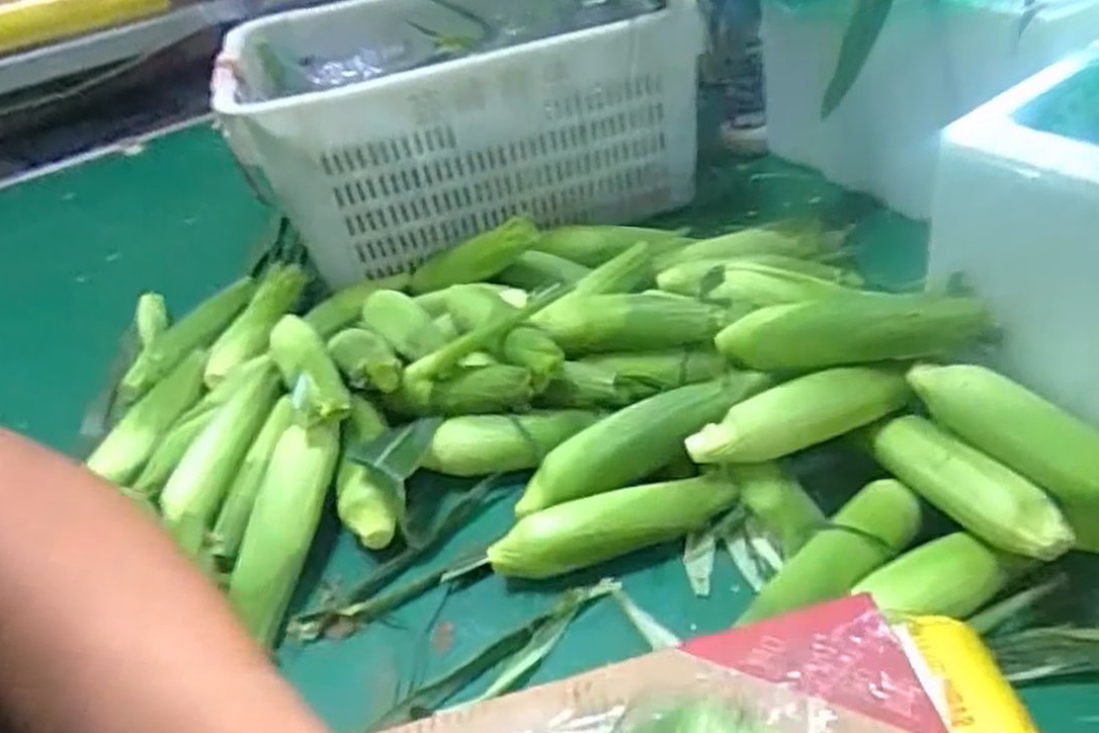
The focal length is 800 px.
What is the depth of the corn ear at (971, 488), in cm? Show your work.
Endpoints: (877, 426), (1067, 552)
Real size: about 17.9 cm
Size in the image = sqrt((1067 - 877)^2 + (552 - 426)^2) = 228 px
Depth = focal length * real size / size in the image = 800 * 17.9 / 228 = 62.8 cm
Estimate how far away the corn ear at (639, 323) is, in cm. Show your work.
Endpoints: (532, 324), (720, 312)
Real size: about 19.4 cm
Size in the image = sqrt((720 - 532)^2 + (324 - 312)^2) = 188 px
Depth = focal length * real size / size in the image = 800 * 19.4 / 188 = 82.6 cm
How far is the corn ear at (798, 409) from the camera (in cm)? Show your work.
Endpoints: (688, 455), (903, 375)
Real size: about 19.8 cm
Size in the image = sqrt((903 - 688)^2 + (455 - 375)^2) = 229 px
Depth = focal length * real size / size in the image = 800 * 19.8 / 229 = 69.2 cm
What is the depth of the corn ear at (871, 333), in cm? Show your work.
Endpoints: (715, 345), (991, 312)
Real size: about 24.2 cm
Size in the image = sqrt((991 - 715)^2 + (345 - 312)^2) = 278 px
Depth = focal length * real size / size in the image = 800 * 24.2 / 278 = 69.6 cm
